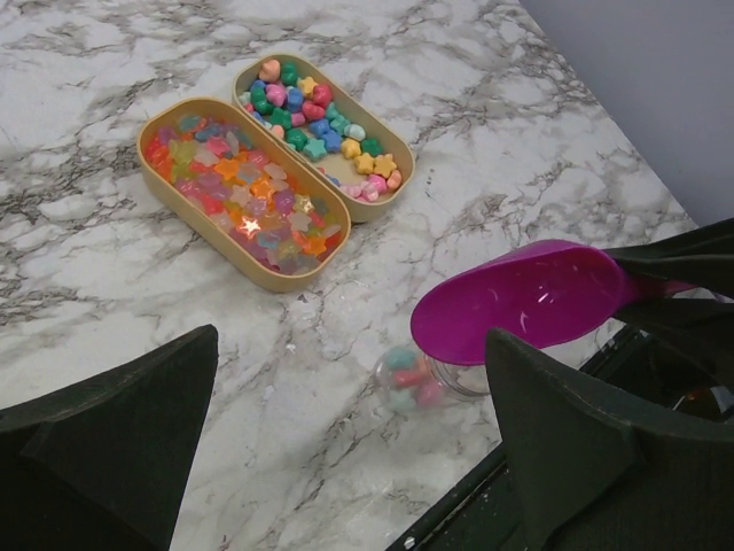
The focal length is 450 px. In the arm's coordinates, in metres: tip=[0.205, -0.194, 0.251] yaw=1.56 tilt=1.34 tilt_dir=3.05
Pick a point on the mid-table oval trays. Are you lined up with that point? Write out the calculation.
Mid-table oval trays: at (265, 284)
Going straight down, the gripper lands at: (259, 430)
Offset right in the image: about -0.009 m
Offset up in the image: about 0.116 m
Image right, in the arm's axes = (cos(yaw), sin(yaw)) = (cos(1.56), sin(1.56)) = (0.011, 1.000)
Image up, in the arm's axes = (-sin(yaw), cos(yaw)) = (-1.000, 0.011)
Move = offset right * image right + offset up * image up = -0.009 * (0.011, 1.000) + 0.116 * (-1.000, 0.011) = (-0.116, -0.008) m
New position = tip + move = (0.205, -0.194) + (-0.116, -0.008) = (0.089, -0.202) m
Length of the move = sqrt((-0.116)^2 + (-0.008)^2) = 0.116 m
Lined up (within 0.02 m)? 0.116 >= 0.02, so no
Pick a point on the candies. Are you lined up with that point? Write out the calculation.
Candies: at (328, 121)
Going straight down, the gripper lands at: (259, 430)
Offset right in the image: about 0.036 m
Offset up in the image: about 0.311 m
Image right, in the arm's axes = (cos(yaw), sin(yaw)) = (cos(1.56), sin(1.56)) = (0.011, 1.000)
Image up, in the arm's axes = (-sin(yaw), cos(yaw)) = (-1.000, 0.011)
Move = offset right * image right + offset up * image up = 0.036 * (0.011, 1.000) + 0.311 * (-1.000, 0.011) = (-0.311, 0.039) m
New position = tip + move = (0.205, -0.194) + (-0.311, 0.039) = (-0.106, -0.155) m
Length of the move = sqrt((-0.311)^2 + 0.039^2) = 0.313 m
Lined up (within 0.02 m)? 0.313 >= 0.02, so no
